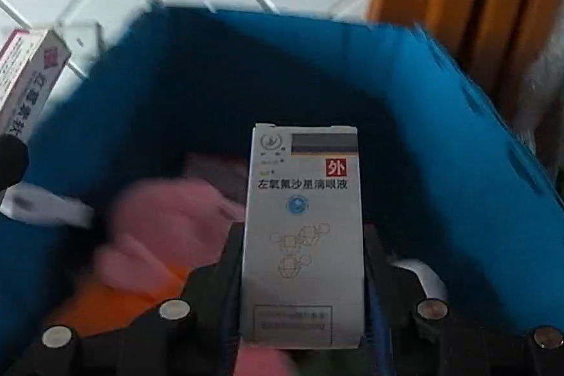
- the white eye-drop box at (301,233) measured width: 3.1 centimeters.
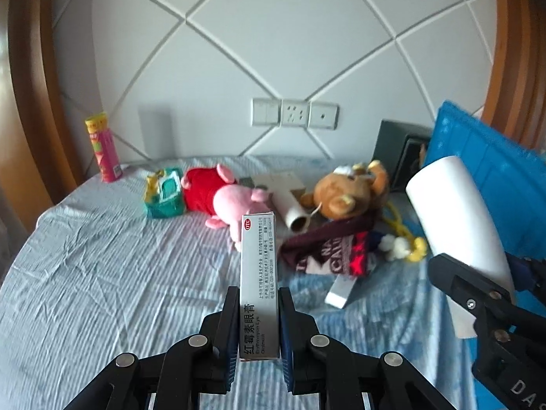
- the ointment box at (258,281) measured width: 1.7 centimeters.
